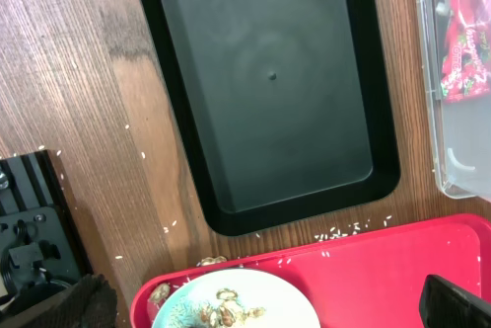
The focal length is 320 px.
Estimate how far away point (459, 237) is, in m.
0.364
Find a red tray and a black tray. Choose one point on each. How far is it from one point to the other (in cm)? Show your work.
Red tray: pixel (358, 273), depth ≈ 36.2 cm
Black tray: pixel (277, 88), depth ≈ 31.4 cm
Difference across the image ≈ 21.6 cm
Depth difference = 36.2 − 31.4 = 4.8 cm
Straight-line distance = √(difference across the image² + depth difference²) = √(21.6² + 4.8²) = 22.1 cm
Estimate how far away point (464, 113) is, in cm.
32.7
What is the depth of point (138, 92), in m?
0.305
